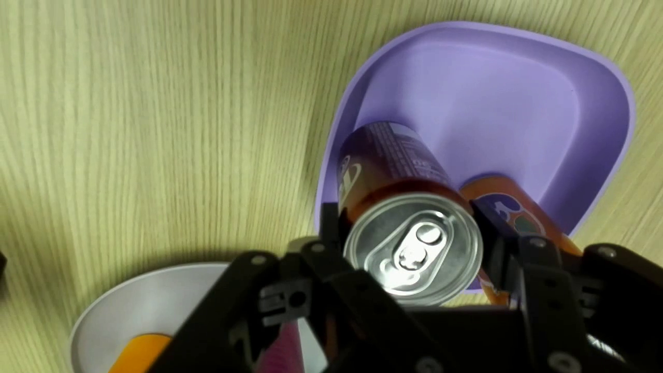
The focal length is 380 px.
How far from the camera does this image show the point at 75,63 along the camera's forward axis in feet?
0.707

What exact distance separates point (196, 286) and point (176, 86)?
16.1 cm

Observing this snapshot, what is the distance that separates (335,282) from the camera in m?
0.094

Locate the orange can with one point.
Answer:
[518,207]

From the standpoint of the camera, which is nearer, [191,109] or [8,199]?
[191,109]

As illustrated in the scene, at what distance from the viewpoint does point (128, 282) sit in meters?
0.278

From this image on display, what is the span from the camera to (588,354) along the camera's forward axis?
2.79 inches

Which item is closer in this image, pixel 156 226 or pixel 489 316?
pixel 489 316

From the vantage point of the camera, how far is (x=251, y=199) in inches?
10.60

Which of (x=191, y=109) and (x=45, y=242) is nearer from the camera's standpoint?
(x=191, y=109)

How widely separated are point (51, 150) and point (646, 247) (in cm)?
45.6

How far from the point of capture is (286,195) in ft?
0.883

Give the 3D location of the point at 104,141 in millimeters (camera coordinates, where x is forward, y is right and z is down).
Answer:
(240, -146, -26)

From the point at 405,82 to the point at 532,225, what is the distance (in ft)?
0.363

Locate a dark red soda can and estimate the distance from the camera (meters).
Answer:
(383, 156), 0.172 meters

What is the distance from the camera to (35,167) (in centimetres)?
24.6

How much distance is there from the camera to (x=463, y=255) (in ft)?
0.487

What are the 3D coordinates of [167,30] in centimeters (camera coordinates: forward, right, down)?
(21.0, -9.3, -8.4)

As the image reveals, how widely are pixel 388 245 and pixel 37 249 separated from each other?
0.903ft
